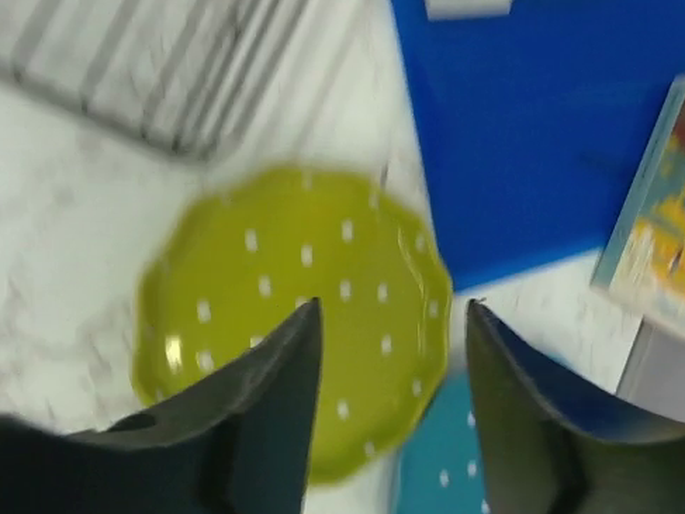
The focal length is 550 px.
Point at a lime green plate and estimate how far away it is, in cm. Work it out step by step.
Position in the image: (294, 235)
Edge pixels: (166, 248), (441, 379)
Apparent size = sqrt((441 - 166)^2 + (379 - 248)^2) = 305 px
Real size ≈ 18.9 cm
Depth = focal length * real size / apparent size = 550 * 18.9 / 305 = 34.1 cm
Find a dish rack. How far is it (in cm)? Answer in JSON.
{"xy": [144, 17], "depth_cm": 30.5}
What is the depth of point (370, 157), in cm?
36.8
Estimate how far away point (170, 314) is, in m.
0.303
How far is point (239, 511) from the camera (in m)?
0.073
